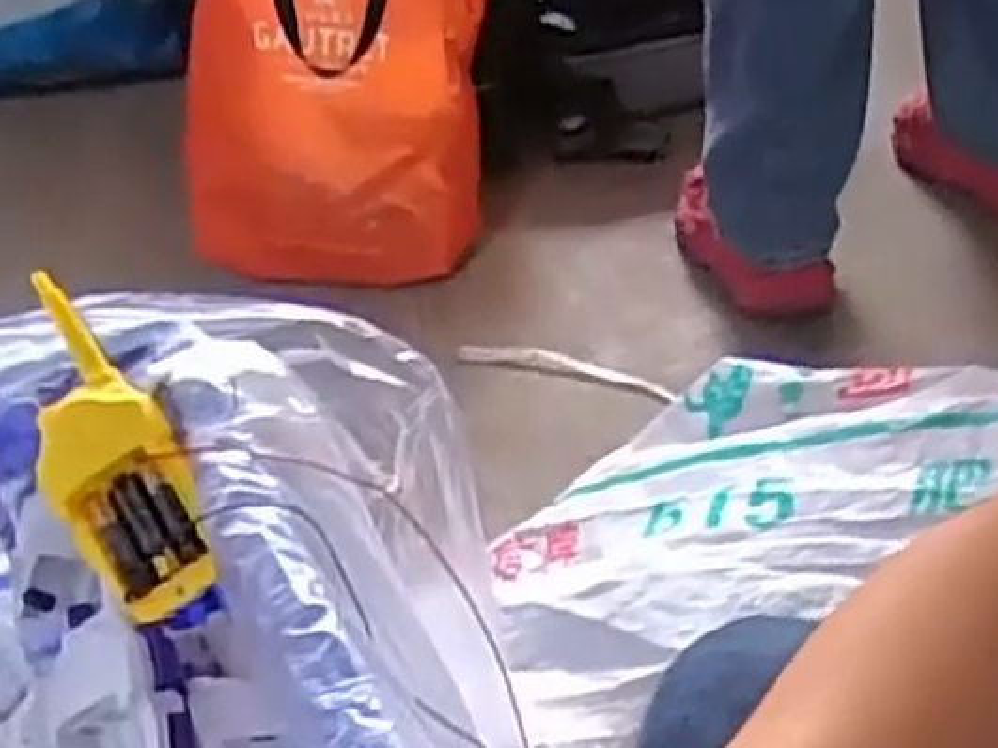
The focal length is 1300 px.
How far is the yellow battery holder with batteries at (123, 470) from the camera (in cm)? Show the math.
Endpoints: (34, 288), (215, 569)
True size ≈ 14.9 cm
Size in pixels = √((215 − 34)² + (569 − 288)²) = 334 px
Distance from the camera = focal length × true size / size in pixels = 1300 × 14.9 / 334 = 58.0 cm
